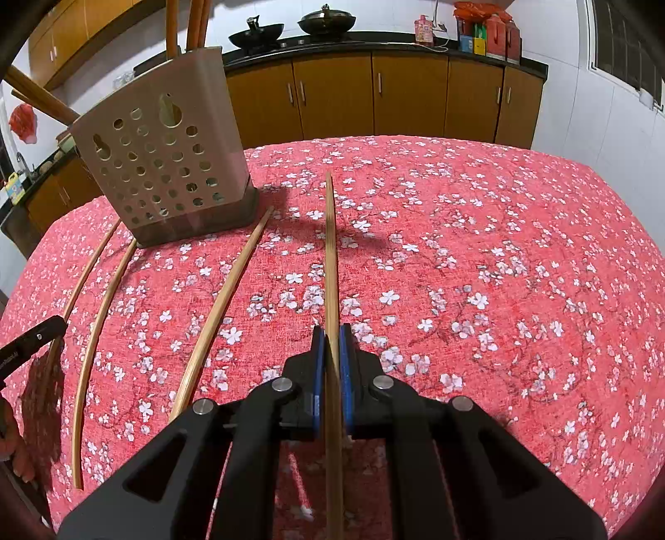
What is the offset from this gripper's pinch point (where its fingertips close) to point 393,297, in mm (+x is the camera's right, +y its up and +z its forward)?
(34, 21, 14)

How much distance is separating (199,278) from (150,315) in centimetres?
4.7

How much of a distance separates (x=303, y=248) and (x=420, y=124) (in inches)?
54.03

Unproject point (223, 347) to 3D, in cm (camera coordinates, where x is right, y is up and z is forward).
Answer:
(-6.1, -4.3, 13.1)

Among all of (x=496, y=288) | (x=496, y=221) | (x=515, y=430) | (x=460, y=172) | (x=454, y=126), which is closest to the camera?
(x=515, y=430)

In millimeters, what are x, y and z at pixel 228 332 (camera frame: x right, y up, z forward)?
(-60, -36, 137)

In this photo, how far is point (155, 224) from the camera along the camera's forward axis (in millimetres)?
184

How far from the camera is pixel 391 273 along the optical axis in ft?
0.509

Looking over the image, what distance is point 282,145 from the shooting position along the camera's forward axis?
0.302m

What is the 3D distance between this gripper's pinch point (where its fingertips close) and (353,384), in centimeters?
5.0

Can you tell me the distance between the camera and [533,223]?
7.02 inches

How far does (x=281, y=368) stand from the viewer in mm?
121

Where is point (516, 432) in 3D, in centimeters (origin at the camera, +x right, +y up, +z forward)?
(9.0, -8.0, 8.2)

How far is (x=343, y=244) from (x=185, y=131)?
0.444 ft

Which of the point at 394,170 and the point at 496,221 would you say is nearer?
the point at 496,221

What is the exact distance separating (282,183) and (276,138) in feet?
3.807

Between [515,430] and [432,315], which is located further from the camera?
[432,315]

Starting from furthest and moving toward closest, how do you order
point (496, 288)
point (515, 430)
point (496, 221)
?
point (496, 221)
point (496, 288)
point (515, 430)

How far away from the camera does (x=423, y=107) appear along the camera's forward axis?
1103mm

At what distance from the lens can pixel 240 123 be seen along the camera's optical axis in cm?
110.2

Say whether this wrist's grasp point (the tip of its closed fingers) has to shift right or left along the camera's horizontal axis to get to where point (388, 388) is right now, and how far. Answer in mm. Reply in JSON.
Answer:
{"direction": "right", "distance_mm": 17}

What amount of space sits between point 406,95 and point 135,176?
1.335m

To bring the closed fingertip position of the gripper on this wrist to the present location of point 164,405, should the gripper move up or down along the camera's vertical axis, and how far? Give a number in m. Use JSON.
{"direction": "down", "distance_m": 0.040}

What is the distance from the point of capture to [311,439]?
64 millimetres

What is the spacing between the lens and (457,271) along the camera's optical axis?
0.151 metres

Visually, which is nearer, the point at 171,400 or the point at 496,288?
the point at 171,400

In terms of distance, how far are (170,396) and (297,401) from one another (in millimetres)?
93
